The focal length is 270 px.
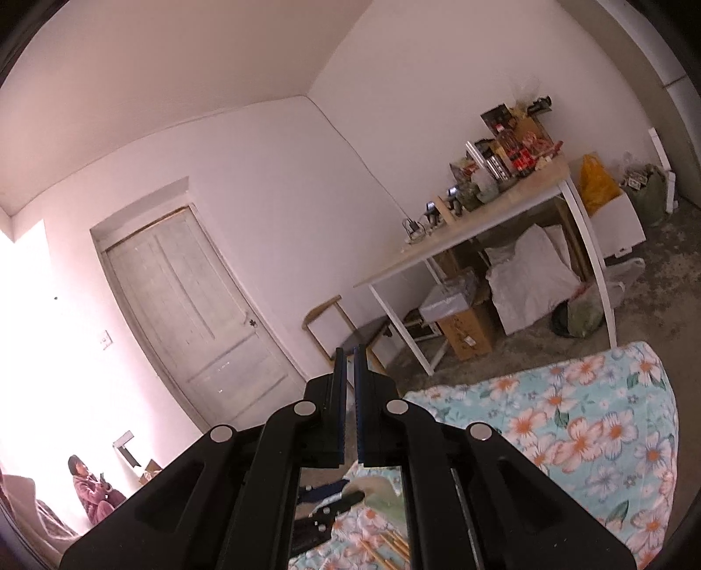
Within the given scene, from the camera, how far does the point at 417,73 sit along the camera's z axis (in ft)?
5.306

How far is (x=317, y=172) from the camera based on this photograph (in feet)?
7.360

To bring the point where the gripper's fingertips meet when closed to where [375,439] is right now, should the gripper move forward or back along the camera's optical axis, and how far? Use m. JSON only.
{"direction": "back", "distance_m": 0.062}

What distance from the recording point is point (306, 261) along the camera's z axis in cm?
196.0

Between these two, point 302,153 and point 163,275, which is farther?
point 302,153

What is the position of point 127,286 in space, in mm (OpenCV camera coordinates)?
(-1531, -30, 1426)

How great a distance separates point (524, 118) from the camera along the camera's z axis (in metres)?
1.142

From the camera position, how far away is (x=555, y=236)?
108.5 centimetres

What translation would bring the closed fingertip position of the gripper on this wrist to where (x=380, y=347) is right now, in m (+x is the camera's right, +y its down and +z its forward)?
(0.254, 0.398, 1.901)

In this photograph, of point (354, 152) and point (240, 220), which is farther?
point (354, 152)

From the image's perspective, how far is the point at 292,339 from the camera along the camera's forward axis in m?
1.790

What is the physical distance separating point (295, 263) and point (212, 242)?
2.121 feet

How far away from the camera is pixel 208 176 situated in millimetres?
1771

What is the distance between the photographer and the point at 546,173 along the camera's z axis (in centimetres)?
71.9

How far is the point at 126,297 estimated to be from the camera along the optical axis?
4.605 feet

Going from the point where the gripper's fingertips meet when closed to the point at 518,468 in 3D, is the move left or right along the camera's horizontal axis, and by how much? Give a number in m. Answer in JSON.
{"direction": "right", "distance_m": 0.042}

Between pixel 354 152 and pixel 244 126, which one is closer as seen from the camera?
pixel 244 126

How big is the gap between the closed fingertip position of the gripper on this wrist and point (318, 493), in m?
0.227

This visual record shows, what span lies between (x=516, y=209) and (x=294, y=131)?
7.434 feet

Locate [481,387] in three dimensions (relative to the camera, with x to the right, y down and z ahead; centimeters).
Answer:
(25.2, 18.1, 43.7)

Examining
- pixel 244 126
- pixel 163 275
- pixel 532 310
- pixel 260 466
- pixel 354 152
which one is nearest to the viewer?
pixel 260 466

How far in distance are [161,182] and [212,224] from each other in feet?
1.889

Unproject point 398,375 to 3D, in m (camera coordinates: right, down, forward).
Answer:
(0.355, 0.583, 1.772)

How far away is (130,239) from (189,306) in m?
0.727

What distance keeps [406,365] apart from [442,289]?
63.7 cm

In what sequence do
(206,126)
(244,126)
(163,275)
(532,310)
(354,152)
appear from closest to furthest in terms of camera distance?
(532,310) → (163,275) → (206,126) → (244,126) → (354,152)

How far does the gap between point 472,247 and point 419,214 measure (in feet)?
2.182
